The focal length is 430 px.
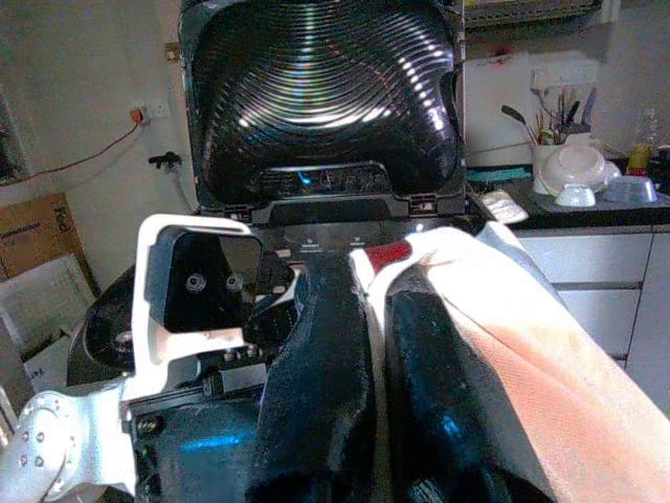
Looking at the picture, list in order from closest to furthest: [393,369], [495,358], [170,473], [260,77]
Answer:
[393,369], [495,358], [170,473], [260,77]

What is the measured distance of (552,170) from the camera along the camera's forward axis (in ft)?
4.160

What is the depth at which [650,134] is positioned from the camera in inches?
55.19

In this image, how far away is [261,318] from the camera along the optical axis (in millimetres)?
200

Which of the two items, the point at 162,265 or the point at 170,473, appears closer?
the point at 170,473

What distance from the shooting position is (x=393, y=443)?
0.065 metres

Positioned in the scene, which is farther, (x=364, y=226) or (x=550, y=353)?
(x=364, y=226)

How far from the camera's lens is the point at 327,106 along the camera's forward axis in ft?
2.320

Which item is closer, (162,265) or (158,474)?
(158,474)

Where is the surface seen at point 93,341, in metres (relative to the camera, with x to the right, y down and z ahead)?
(-0.272, 0.118, 0.498)

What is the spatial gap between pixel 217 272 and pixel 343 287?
10.9 cm

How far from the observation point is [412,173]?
0.762 meters

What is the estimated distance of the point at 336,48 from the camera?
0.686 m

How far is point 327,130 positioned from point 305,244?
243mm

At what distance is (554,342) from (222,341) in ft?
0.425

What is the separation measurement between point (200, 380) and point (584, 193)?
1286mm

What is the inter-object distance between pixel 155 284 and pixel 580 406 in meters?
0.149

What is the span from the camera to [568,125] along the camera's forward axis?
1.375 m

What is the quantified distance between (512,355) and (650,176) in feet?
5.340

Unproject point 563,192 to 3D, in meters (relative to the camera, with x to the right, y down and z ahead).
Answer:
(0.692, -0.141, 1.200)

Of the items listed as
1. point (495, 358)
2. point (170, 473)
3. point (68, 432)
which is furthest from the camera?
point (68, 432)

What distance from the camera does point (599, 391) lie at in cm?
9.3

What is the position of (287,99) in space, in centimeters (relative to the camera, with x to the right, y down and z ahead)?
(-6.3, -23.9, 71.1)
